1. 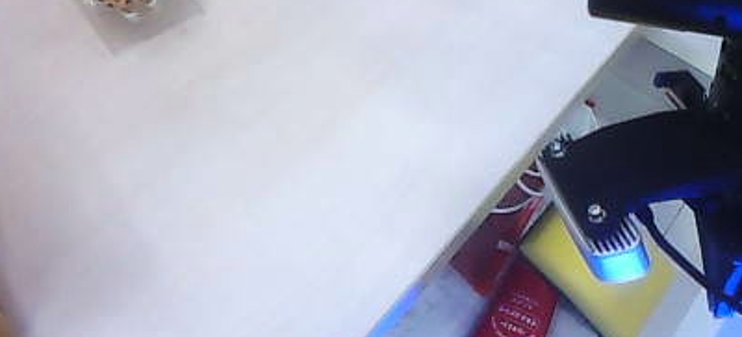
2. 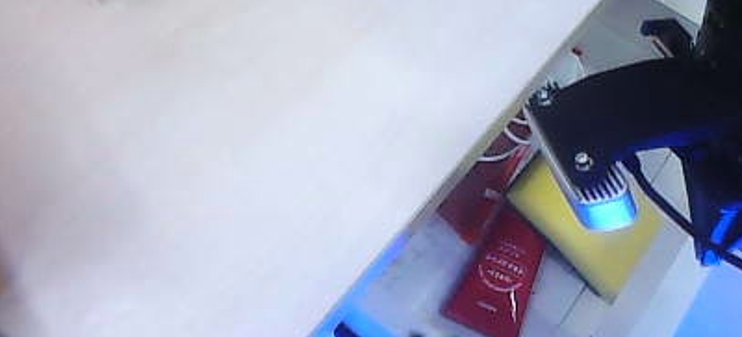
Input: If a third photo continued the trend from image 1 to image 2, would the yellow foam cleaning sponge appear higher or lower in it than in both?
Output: Higher
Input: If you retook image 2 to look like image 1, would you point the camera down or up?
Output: Up
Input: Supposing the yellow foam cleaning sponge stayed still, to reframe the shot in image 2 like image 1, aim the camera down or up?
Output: Up
